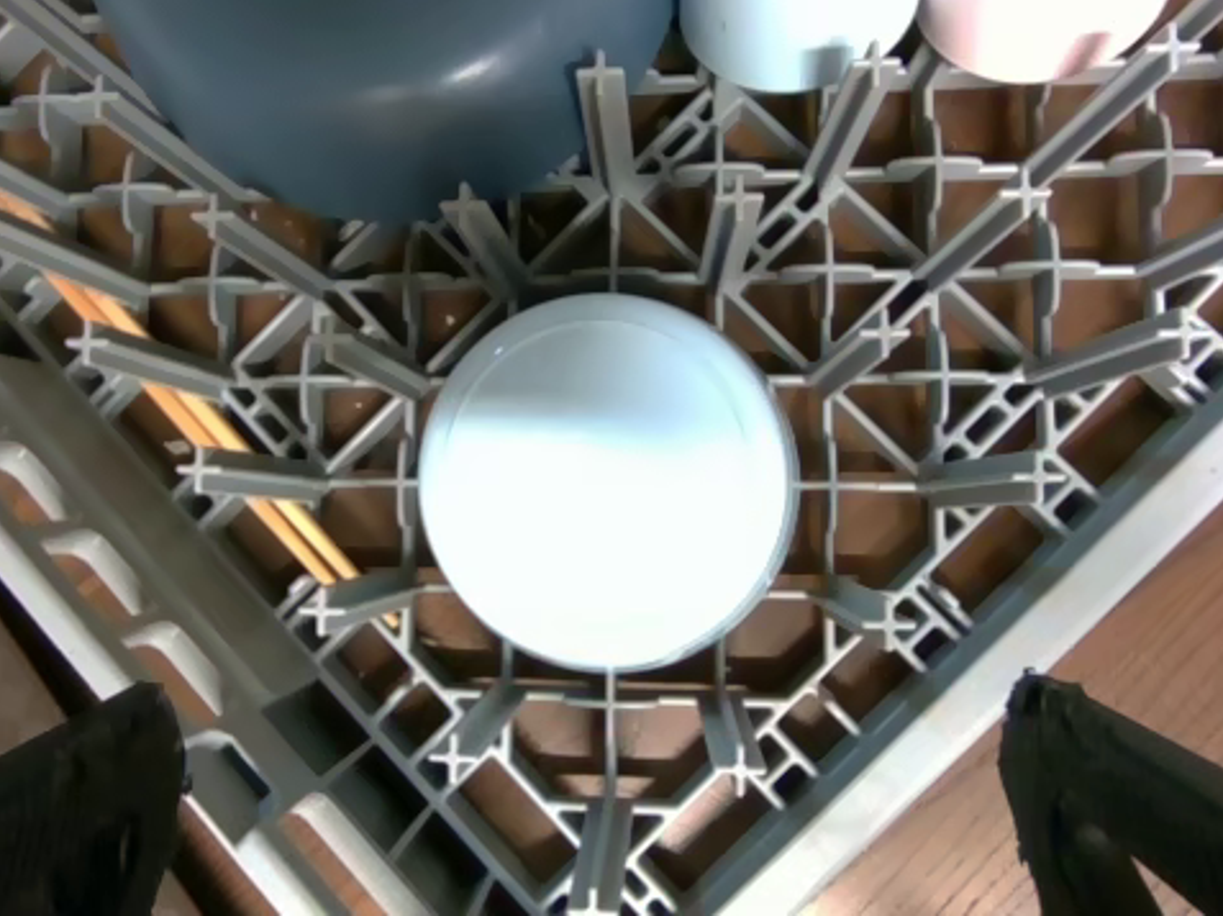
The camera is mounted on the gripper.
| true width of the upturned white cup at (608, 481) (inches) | 4.0 |
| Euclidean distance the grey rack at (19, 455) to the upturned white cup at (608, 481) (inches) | 7.6 |
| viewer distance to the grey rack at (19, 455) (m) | 0.266 |
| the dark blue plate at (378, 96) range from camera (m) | 0.229 |
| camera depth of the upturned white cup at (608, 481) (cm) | 21.9 |
